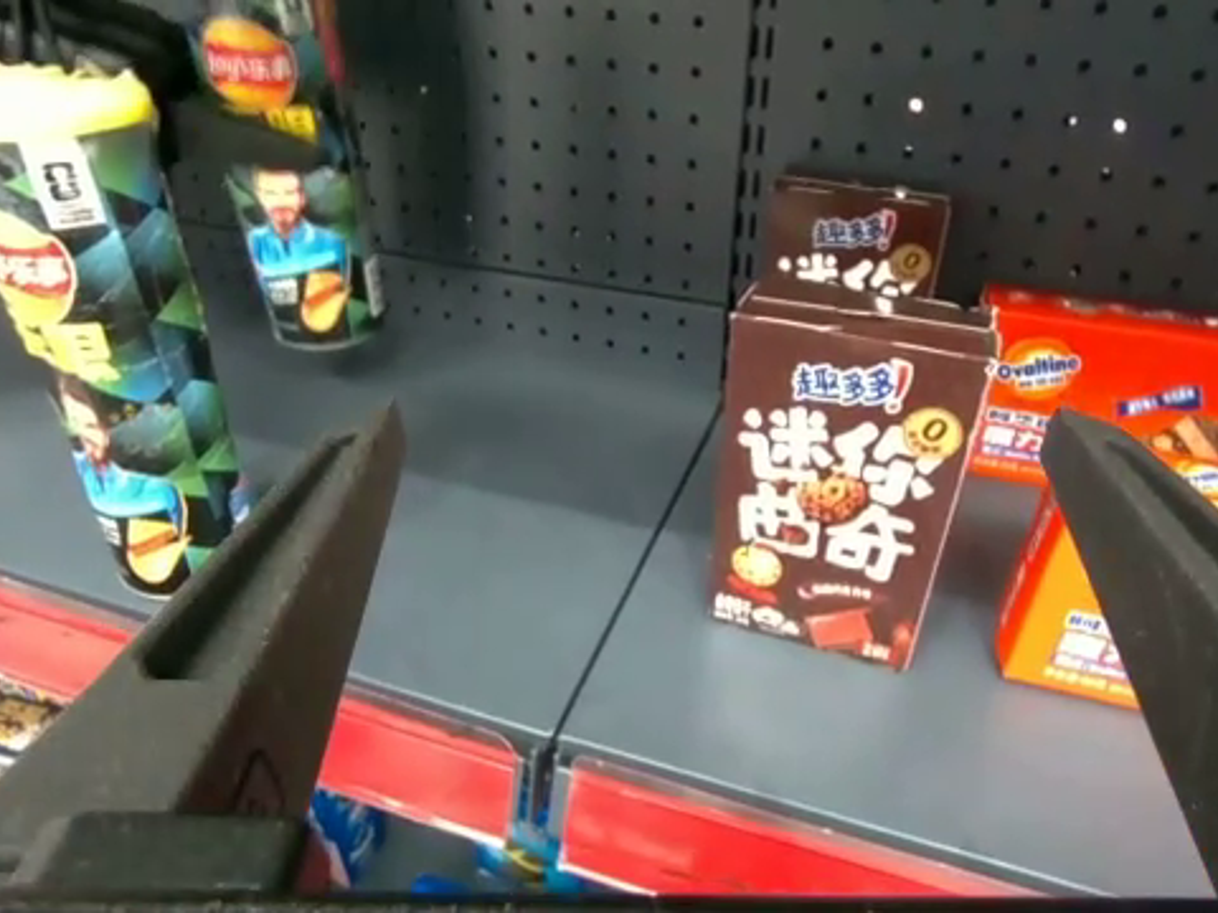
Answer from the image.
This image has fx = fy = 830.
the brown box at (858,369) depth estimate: 28.3 cm
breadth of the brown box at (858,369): 8.8 cm
